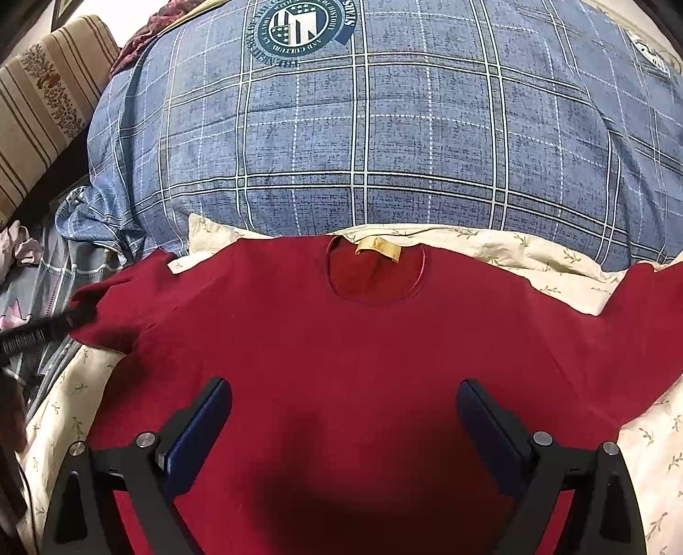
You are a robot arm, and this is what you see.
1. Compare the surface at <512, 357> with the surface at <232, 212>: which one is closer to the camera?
The closer one is the surface at <512, 357>.
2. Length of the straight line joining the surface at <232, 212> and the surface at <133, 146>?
~0.281 m
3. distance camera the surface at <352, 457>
It's roughly 0.125 m from the lens.
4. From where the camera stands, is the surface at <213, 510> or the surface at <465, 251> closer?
The surface at <213, 510>, it seems.
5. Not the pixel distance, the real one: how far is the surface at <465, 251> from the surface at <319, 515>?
roughly 0.271 m
